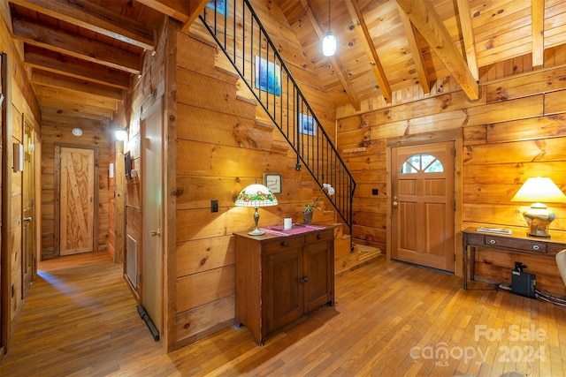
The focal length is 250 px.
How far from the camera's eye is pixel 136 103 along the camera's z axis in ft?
9.43

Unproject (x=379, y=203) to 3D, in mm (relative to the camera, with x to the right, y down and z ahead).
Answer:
(1726, 268, 4469)

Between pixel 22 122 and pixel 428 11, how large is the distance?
13.2 ft

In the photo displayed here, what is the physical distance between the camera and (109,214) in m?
4.97

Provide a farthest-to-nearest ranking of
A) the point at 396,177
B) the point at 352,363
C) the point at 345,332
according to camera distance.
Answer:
the point at 396,177, the point at 345,332, the point at 352,363

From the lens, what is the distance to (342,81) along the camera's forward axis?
4410 millimetres

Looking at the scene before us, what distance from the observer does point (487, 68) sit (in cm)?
335

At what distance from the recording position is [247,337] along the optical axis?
85.0 inches

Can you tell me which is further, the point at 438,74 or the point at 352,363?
the point at 438,74

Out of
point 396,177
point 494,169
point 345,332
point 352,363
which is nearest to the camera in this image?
point 352,363

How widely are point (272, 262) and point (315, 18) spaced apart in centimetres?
387

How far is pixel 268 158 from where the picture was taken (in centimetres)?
257

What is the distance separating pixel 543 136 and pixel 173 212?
163 inches

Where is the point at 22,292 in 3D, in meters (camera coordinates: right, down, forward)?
(-2.86, 1.15, 2.76)

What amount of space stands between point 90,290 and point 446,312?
4.11 meters

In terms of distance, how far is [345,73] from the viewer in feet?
14.4

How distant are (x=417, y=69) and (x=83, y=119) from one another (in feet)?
19.2

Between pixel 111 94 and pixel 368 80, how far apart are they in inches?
156

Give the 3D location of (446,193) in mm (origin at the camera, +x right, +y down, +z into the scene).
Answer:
(2403, 78, 3693)

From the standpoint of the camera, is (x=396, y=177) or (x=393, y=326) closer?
(x=393, y=326)

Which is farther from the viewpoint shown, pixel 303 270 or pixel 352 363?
pixel 303 270

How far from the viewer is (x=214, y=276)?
7.25 ft

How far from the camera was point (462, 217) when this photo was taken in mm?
3547
